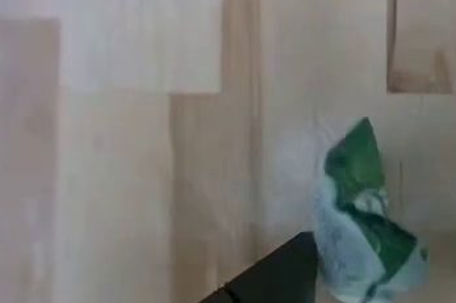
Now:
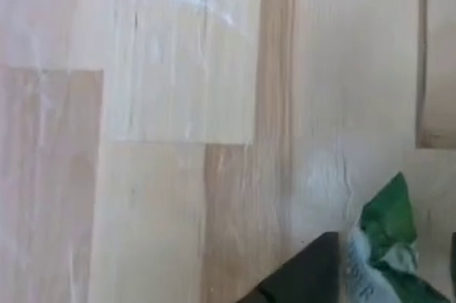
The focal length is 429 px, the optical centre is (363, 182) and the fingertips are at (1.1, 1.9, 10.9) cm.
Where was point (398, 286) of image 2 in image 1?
[366, 228]
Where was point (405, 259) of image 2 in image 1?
[373, 204]
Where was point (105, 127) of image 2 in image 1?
[65, 78]
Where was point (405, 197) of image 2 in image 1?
[372, 142]
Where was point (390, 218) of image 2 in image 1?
[358, 163]
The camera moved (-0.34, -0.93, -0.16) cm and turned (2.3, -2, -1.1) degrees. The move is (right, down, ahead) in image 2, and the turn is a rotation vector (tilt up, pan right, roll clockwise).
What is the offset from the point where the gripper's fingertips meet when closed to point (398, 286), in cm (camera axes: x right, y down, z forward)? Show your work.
In image 1: (366, 228)
Lens distortion: small
Without the rotation = (366, 228) rotated by (-2.3, 2, 1.1) degrees = (380, 246)
Disparity in y = 246 - 286 = -40 px
Pixels from centre = 246 - 182 = 64 px
Depth = (focal length * move down - pixels from centre * move ahead) / disparity = (429 * (-0.93) - 64 * (-0.16)) / (-40) = (-398.97 - (-10.24)) / (-40) = -388.73 / (-40) = 9.7 cm
Right of the camera = (x - centre x) * depth / focal length = (398 - 363) * 9.7 / 429 = 0.8 cm
Down from the camera = (y - centre y) * depth / focal length = (286 - 182) * 9.7 / 429 = 2.4 cm
From the fingertips = (right, down, depth) - fingertips = (0.8, 2.4, 9.7) - (1.1, 1.9, 10.9) = (-0.3, 0.5, -1.2) cm
Between the fingers? yes
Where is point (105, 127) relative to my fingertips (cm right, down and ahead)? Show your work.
In image 1: (65, 78)
Lens distortion: small
Without the rotation = (65, 78) rotated by (-2.3, 2, 1.1) degrees = (91, 93)
Disparity in y = 93 - 127 = -34 px
Pixels from centre = 93 - 182 = -89 px
Depth = (focal length * move down - pixels from centre * move ahead) / disparity = (429 * (-0.93) - (-89) * (-0.16)) / (-34) = (-398.97 - 14.24) / (-34) = -413.21 / (-34) = 12.2 cm
Right of the camera = (x - centre x) * depth / focal length = (105 - 363) * 12.2 / 429 = -7.3 cm
Down from the camera = (y - centre y) * depth / focal length = (127 - 182) * 12.2 / 429 = -1.6 cm
From the fingertips = (right, down, depth) - fingertips = (-7.3, -1.6, 12.2) - (1.1, 1.9, 10.9) = (-8.4, -3.5, 1.3) cm
Between the fingers? no
